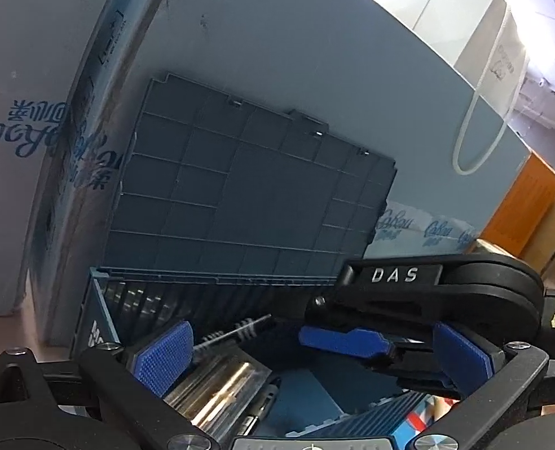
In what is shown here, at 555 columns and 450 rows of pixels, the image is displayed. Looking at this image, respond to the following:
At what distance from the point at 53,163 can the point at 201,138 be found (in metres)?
0.09

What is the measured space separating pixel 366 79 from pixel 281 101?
6.1 cm

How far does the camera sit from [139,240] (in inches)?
7.94

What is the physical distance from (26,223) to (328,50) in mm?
198

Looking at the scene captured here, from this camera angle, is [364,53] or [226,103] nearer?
[226,103]

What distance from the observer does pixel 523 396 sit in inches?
2.88

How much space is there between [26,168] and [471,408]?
22.1 cm

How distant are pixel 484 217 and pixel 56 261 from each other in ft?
1.49

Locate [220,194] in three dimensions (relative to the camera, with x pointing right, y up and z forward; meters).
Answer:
(-0.030, 0.016, 0.222)

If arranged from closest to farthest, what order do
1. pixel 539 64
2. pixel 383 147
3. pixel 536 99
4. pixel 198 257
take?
1. pixel 198 257
2. pixel 383 147
3. pixel 539 64
4. pixel 536 99

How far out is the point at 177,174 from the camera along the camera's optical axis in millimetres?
202

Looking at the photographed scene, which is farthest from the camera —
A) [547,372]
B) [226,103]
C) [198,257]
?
[198,257]

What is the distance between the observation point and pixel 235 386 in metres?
0.26

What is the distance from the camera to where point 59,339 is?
241mm

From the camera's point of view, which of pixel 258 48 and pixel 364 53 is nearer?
pixel 258 48

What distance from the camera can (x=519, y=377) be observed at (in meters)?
0.08

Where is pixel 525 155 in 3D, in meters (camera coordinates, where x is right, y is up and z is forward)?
(0.300, 0.085, 0.444)

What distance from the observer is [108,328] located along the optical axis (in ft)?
0.56

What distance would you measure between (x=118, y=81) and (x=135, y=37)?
0.02 meters

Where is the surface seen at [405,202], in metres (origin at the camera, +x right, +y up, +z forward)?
(0.108, 0.019, 0.347)

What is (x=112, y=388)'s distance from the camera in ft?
0.26

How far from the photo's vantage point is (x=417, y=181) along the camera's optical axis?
0.34 metres

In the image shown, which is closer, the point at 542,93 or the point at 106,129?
the point at 106,129
